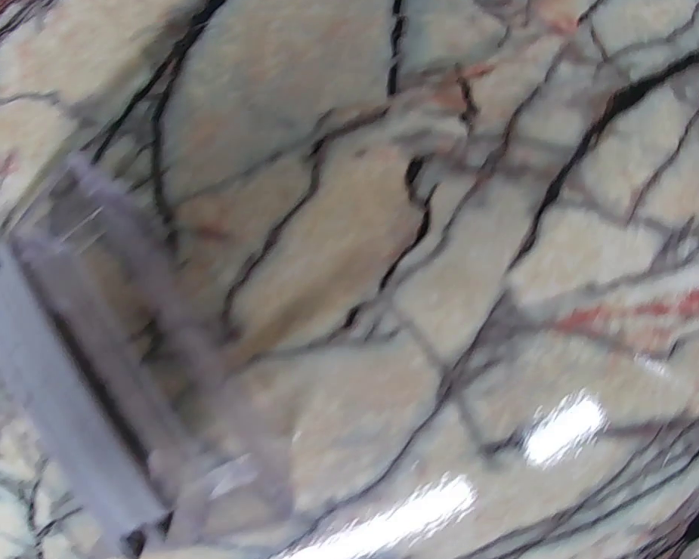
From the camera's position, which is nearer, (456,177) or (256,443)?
(456,177)

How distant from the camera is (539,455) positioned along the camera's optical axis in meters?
0.163

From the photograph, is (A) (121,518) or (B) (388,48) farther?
(B) (388,48)

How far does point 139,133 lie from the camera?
167mm

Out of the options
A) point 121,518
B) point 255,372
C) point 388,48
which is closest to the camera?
point 121,518

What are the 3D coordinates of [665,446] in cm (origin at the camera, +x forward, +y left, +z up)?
(15.5, -12.5, -5.9)

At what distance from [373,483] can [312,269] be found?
79mm

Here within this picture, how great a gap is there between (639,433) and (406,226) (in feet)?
0.380

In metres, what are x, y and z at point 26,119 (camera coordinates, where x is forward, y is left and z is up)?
(0.173, 0.132, 0.070)

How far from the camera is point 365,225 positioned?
16.1cm

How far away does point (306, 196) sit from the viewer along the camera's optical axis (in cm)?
16.3

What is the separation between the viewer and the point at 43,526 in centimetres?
20.1

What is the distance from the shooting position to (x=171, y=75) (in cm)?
16.3

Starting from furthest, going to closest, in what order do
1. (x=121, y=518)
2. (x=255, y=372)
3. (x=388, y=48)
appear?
1. (x=255, y=372)
2. (x=388, y=48)
3. (x=121, y=518)

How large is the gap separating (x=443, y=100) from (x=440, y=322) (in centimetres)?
7.1

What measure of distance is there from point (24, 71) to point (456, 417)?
22.1 cm

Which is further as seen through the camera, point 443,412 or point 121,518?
point 443,412

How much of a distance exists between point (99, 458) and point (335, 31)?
14.7 cm

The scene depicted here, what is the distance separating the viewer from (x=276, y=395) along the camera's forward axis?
0.567 ft

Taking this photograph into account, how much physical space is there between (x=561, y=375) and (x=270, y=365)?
4.00 inches

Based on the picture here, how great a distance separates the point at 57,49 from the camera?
6.57 inches

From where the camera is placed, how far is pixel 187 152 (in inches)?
6.53

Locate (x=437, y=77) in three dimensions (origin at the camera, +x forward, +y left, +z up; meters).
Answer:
(0.152, -0.031, 0.064)
